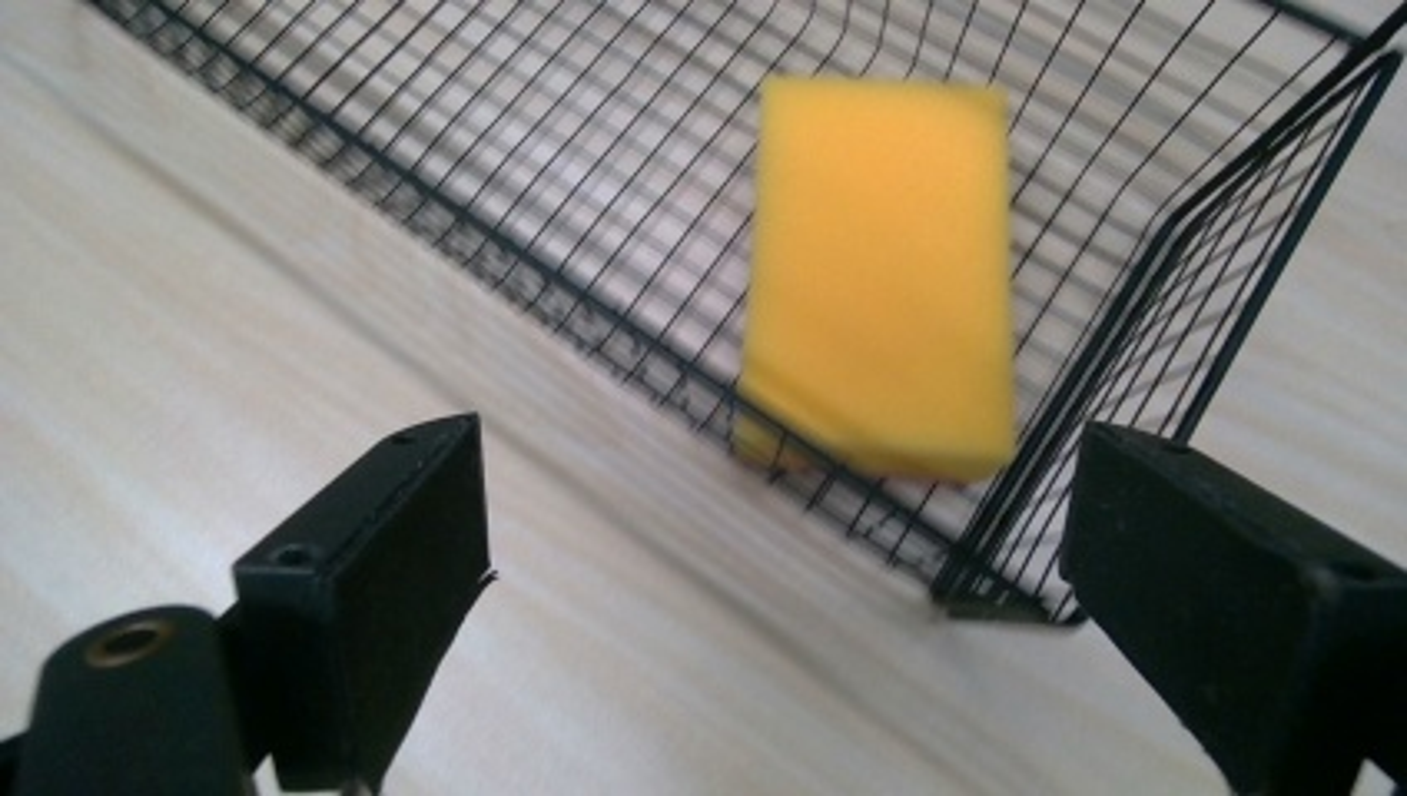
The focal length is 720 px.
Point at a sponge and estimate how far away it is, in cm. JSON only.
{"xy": [877, 333], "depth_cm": 18.0}
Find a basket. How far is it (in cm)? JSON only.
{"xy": [535, 124], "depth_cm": 24.1}
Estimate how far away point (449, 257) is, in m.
0.23
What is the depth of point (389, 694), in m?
0.07
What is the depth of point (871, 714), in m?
0.19
